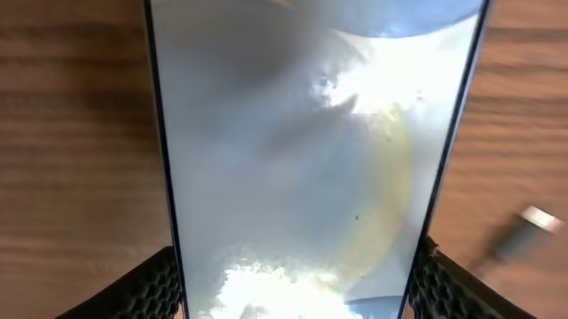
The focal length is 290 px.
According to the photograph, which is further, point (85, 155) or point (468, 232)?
point (468, 232)

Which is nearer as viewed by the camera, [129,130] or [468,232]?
[129,130]

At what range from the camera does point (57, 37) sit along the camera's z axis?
7.5 cm

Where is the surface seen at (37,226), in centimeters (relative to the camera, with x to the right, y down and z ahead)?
(-9.5, 2.5, 11.0)

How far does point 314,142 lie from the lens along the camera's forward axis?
71 millimetres

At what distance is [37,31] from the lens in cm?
7.3

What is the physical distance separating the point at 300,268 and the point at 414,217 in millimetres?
36

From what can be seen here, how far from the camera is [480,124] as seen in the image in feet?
0.33

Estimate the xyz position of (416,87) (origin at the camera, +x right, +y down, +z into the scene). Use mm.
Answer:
(31, -17, 67)

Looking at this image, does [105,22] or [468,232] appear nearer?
[105,22]

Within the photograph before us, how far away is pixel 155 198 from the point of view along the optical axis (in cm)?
10.7

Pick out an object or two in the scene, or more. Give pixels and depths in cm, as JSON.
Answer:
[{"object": "screen", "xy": [310, 159], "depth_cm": 7.3}]

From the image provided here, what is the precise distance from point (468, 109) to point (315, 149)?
62 mm

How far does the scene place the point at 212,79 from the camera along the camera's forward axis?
0.219 ft

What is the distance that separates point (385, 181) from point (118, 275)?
0.12 meters

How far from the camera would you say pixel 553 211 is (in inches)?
5.18

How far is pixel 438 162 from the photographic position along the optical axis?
0.245ft

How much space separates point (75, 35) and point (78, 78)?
0.039 ft
